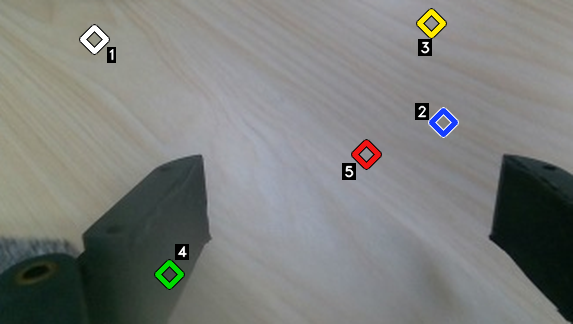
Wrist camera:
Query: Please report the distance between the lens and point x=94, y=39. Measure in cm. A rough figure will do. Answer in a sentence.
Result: The depth is 20 cm.
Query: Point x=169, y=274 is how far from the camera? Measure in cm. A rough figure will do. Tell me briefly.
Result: 8 cm, roughly.
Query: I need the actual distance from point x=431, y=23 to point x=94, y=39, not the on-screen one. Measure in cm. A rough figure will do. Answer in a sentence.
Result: That's roughly 17 cm.
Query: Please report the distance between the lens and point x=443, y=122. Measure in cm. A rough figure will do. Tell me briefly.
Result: Maybe 16 cm.
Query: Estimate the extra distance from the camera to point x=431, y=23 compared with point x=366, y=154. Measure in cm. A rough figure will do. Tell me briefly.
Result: Close to 3 cm.
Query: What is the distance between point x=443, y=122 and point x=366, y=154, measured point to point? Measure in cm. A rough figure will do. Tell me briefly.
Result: Straight line: 4 cm.
